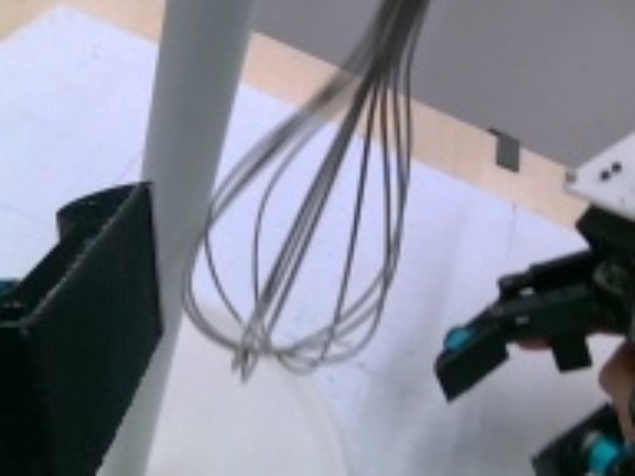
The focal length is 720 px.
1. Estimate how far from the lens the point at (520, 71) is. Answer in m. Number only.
2.0
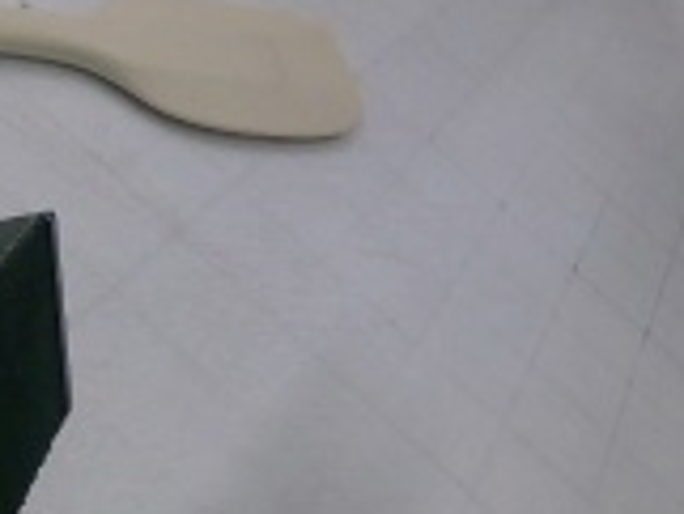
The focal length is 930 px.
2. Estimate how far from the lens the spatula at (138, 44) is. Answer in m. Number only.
0.2
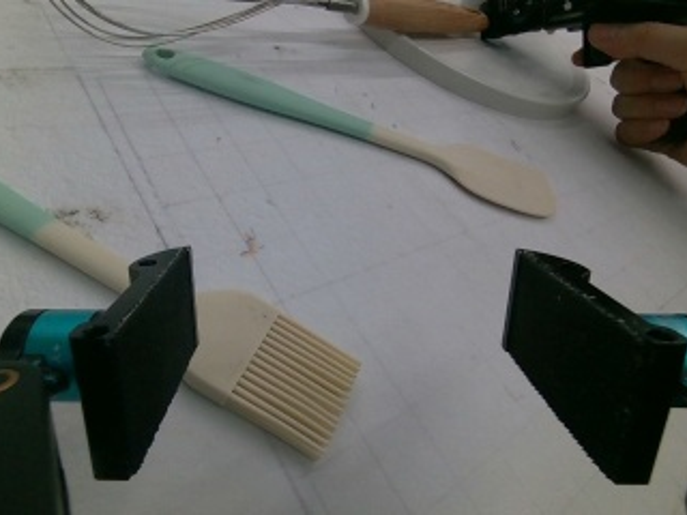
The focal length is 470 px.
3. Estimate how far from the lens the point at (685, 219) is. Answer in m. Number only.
0.3
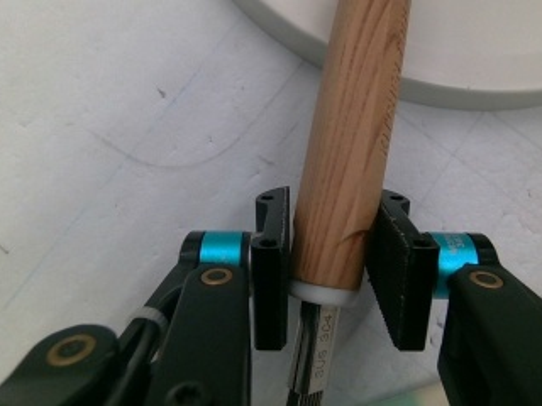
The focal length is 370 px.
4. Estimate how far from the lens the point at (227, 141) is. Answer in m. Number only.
0.1
